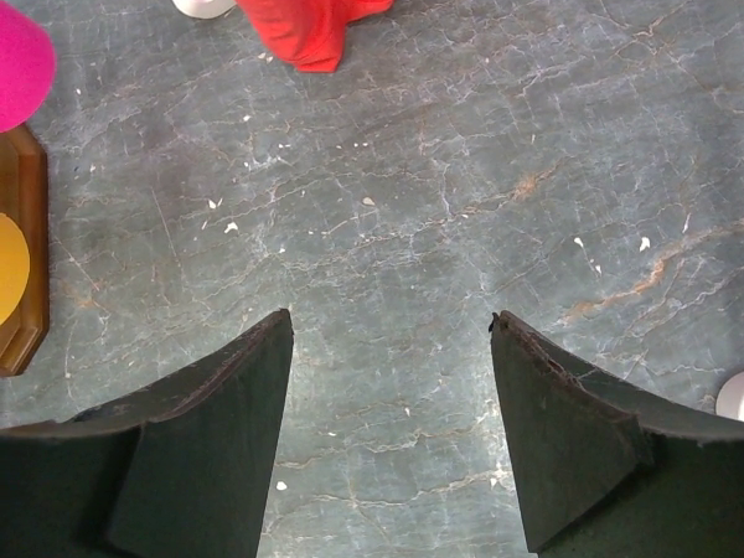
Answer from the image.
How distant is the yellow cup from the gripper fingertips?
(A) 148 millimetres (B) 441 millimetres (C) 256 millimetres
(C)
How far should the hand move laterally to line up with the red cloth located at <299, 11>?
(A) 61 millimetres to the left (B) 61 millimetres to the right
(A)
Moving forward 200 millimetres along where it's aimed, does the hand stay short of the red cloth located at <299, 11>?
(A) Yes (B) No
(A)
